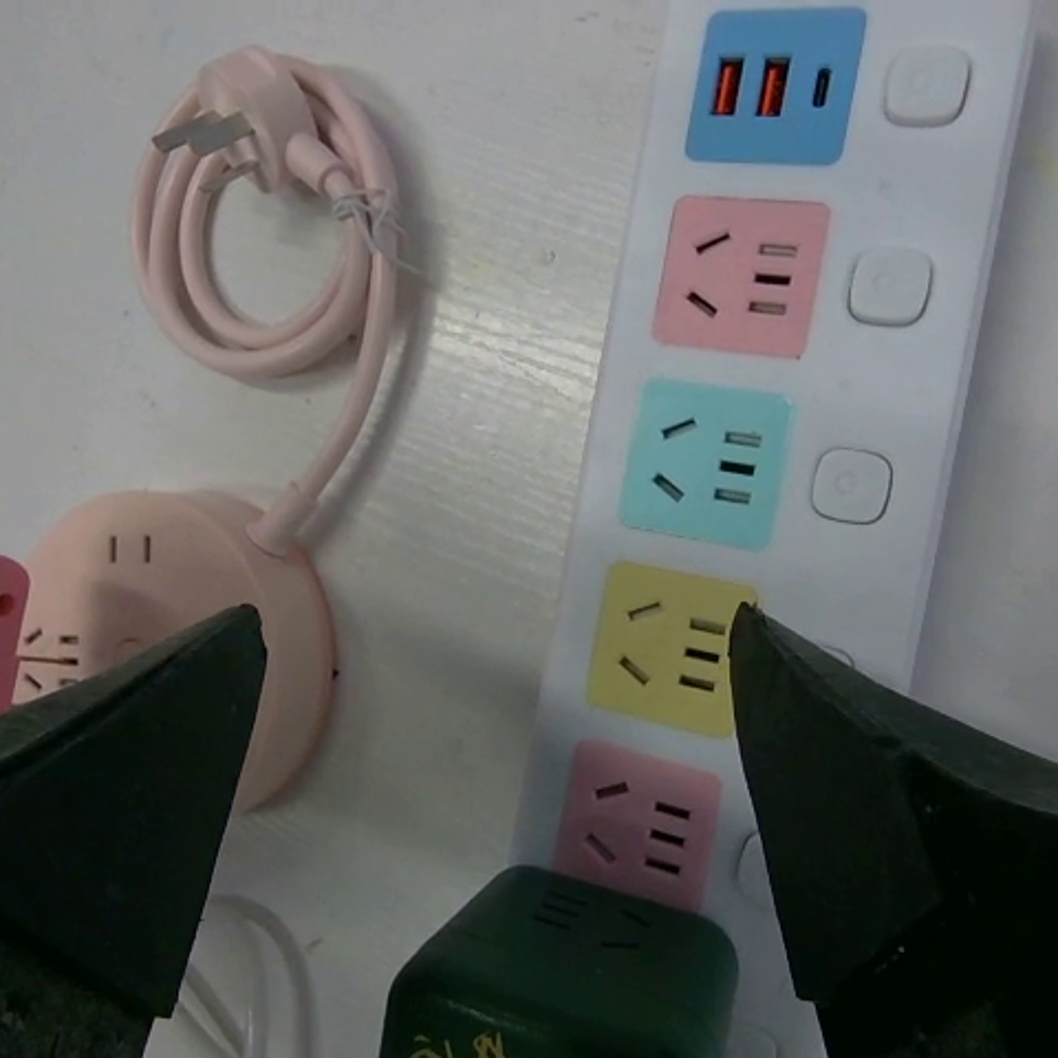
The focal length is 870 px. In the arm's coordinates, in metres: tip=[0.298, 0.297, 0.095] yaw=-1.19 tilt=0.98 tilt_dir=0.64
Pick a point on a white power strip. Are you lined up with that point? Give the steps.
White power strip: at (801, 298)
Spot straight below the gripper: (586, 618)
Offset right in the image ~ 0.049 m
Offset up in the image ~ 0.069 m
Image right, in the arm's axes = (cos(yaw), sin(yaw)) = (cos(-1.19), sin(-1.19)) = (0.372, -0.928)
Image up, in the arm's axes = (-sin(yaw), cos(yaw)) = (0.928, 0.372)
Move = offset right * image right + offset up * image up = 0.049 * (0.372, -0.928) + 0.069 * (0.928, 0.372) = (0.082, -0.020) m
New position = tip + move = (0.298, 0.297) + (0.082, -0.020) = (0.380, 0.277) m
Length of the move = sqrt(0.082**2 + (-0.020)**2) = 0.084 m
Lined up (within 0.02 m)? 0.084 >= 0.02, so no
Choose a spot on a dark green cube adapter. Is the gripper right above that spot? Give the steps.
Dark green cube adapter: at (556, 968)
Spot straight below the gripper: (586, 618)
Offset right in the image ~ 0.007 m (as if seen from straight overhead; perspective puts the point's pixel left of the landing spot)
Offset up in the image ~ -0.061 m
Image right, in the arm's axes = (cos(yaw), sin(yaw)) = (cos(-1.19), sin(-1.19)) = (0.372, -0.928)
Image up, in the arm's axes = (-sin(yaw), cos(yaw)) = (0.928, 0.372)
Move = offset right * image right + offset up * image up = 0.007 * (0.372, -0.928) + (-0.061) * (0.928, 0.372) = (-0.054, -0.029) m
New position = tip + move = (0.298, 0.297) + (-0.054, -0.029) = (0.244, 0.268) m
Length of the move = sqrt((-0.054)**2 + (-0.029)**2) = 0.061 m
Lined up (within 0.02 m)? 0.061 >= 0.02, so no
